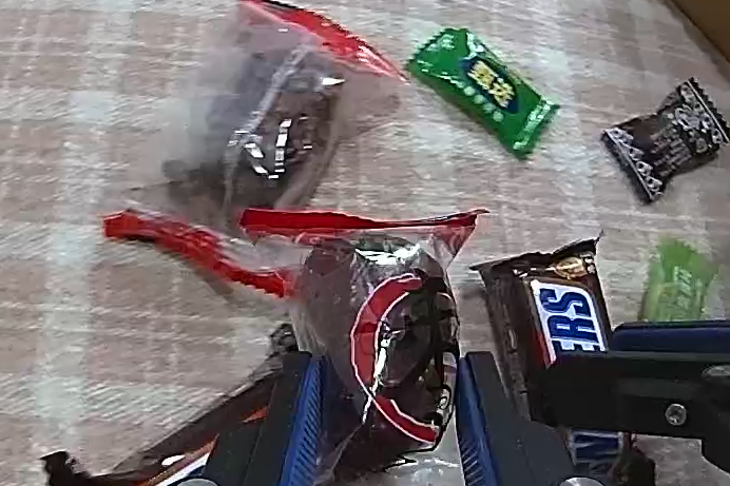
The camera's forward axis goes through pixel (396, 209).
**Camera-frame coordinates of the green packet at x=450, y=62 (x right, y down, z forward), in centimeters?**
(1.9, -4.3, 19.3)

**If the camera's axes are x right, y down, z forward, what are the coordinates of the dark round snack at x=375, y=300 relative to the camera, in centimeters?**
(-0.2, 1.7, 11.2)

